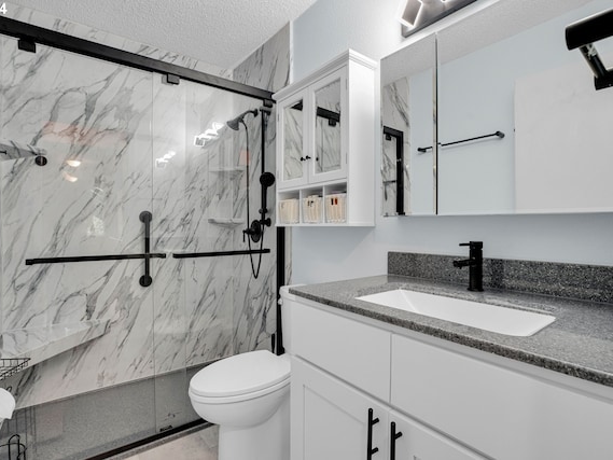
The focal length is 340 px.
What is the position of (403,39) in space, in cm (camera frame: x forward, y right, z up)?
(158, 45, 89)

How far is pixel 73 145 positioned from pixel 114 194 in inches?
14.6

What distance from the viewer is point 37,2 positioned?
214cm

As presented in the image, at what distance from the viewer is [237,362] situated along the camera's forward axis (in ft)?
5.69

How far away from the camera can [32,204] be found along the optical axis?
6.52ft

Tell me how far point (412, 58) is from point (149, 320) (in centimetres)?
218

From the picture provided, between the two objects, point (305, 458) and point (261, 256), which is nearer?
point (305, 458)

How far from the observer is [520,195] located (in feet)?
3.83

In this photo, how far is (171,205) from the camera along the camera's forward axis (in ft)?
7.27

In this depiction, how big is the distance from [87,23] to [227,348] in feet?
8.09

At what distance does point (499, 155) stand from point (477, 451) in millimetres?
955

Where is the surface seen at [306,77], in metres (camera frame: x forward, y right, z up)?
(1.80, 0.00, 0.82)

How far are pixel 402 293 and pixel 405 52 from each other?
1071mm

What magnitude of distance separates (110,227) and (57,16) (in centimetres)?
150

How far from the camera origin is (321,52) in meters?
2.09

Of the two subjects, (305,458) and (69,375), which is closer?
(305,458)

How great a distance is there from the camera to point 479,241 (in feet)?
4.14

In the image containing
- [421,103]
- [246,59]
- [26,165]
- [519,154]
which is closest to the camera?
[519,154]

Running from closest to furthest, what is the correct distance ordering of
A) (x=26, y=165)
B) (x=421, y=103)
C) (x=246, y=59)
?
1. (x=421, y=103)
2. (x=26, y=165)
3. (x=246, y=59)

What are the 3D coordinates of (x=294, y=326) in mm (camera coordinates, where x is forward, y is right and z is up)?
(1291, -46, -370)

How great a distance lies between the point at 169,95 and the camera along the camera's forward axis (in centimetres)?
211

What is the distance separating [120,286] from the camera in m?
2.26

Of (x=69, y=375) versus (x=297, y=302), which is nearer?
(x=297, y=302)
